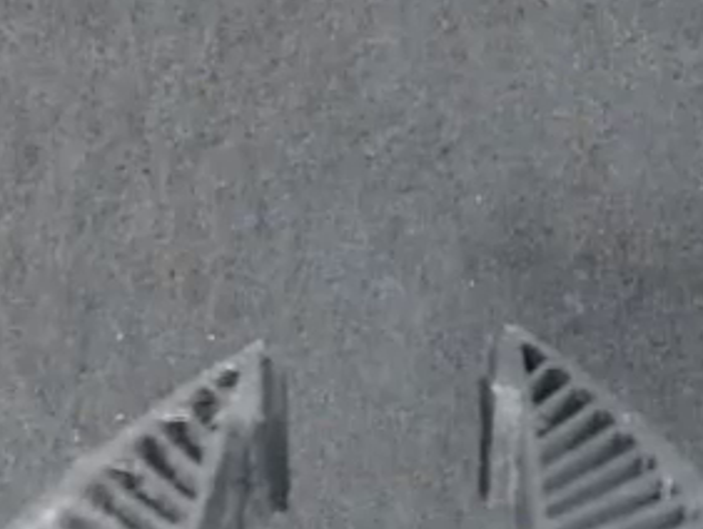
Input: distance camera the surface at (689, 275)
A rough figure will do.
Output: around 0.19 m
Input: Say how far the surface at (140, 502) is from the surface at (689, 275). A rough figure will do.
Output: around 0.11 m
Input: Give me the depth of the surface at (679, 23). A rough figure will do.
Output: around 0.19 m
Input: The surface at (567, 393) or the surface at (38, 472), which one's closer?
Output: the surface at (567, 393)
Input: What depth would a depth sensor at the camera report for the surface at (499, 68)? A rough figure will do.
Output: around 0.19 m
Input: What is the direct line distance between the surface at (679, 23) and the surface at (499, 68)? A rough figure will do.
Output: around 0.03 m
